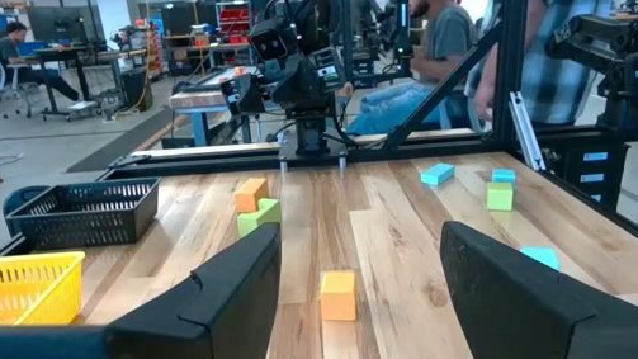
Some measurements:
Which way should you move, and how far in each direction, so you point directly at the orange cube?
left by 0.004 m; down by 0.167 m

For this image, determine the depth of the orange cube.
0.357 m

